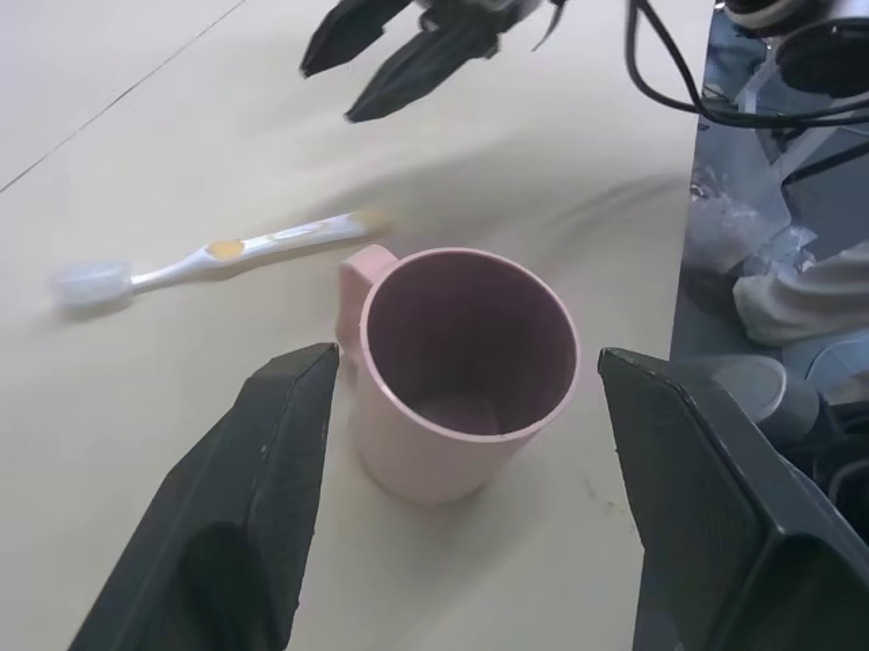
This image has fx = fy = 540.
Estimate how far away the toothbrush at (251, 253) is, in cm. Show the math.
True size ≈ 18.4 cm
Edges: (52, 291), (385, 229)
Size in the image = √((385 - 52)² + (291 - 229)²) = 339 px
Distance from the camera = focal length × true size / size in the image = 540 × 18.4 / 339 = 29.3 cm
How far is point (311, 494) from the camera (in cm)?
8.1
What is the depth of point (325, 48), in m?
0.27
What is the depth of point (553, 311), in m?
0.19
